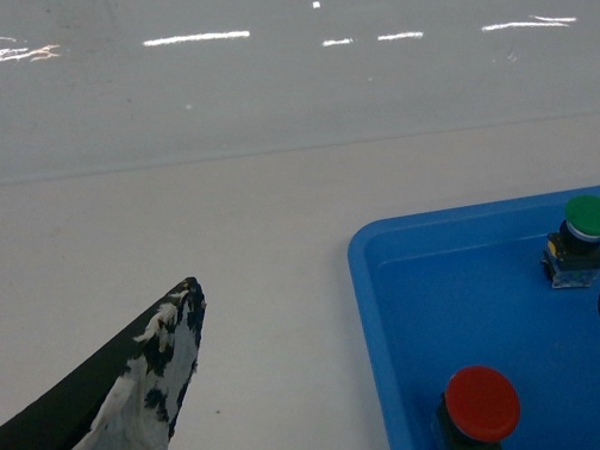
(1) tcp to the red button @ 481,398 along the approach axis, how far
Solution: roughly 8.6 cm
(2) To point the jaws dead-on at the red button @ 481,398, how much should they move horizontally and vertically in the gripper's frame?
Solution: 5.2 cm right; 15.2 cm down
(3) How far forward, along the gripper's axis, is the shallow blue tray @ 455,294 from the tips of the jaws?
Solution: roughly 21.3 cm
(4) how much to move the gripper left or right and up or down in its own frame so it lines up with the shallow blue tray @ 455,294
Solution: 6.4 cm right; 19.9 cm down
